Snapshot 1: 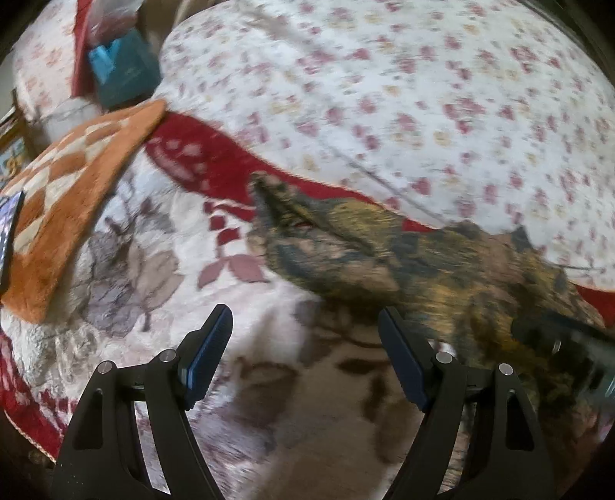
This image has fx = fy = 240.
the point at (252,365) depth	14.5cm.
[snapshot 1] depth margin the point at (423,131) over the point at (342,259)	6.6cm.
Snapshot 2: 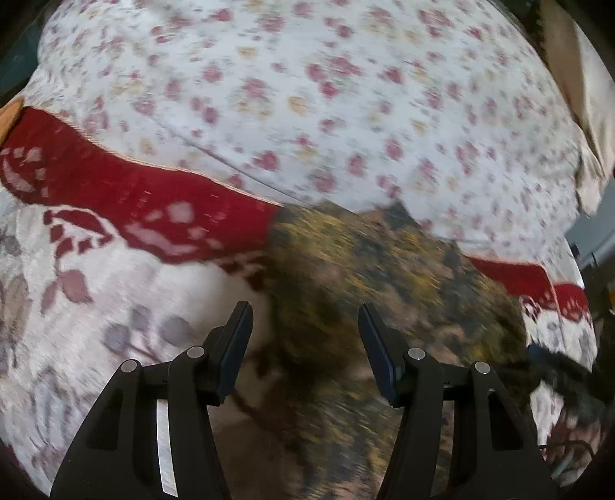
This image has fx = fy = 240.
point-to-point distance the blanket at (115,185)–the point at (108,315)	18.4cm.
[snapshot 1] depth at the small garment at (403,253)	24.3cm.
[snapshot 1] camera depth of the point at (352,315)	18.7cm.
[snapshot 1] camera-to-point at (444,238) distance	25.0cm.
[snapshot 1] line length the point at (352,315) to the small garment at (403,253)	10.2cm.
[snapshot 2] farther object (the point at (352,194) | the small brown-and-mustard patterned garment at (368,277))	The point at (352,194).
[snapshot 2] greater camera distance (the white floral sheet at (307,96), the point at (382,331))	The white floral sheet at (307,96).
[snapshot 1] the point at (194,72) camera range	36.3cm.
